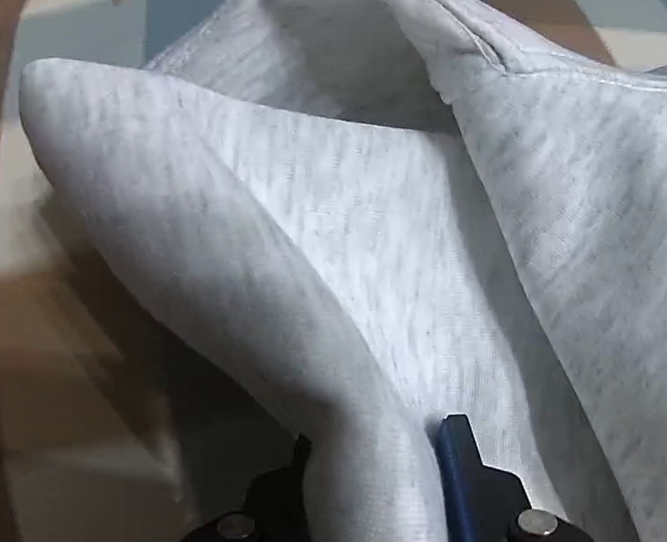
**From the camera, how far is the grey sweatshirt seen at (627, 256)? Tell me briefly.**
About 13.7 cm.

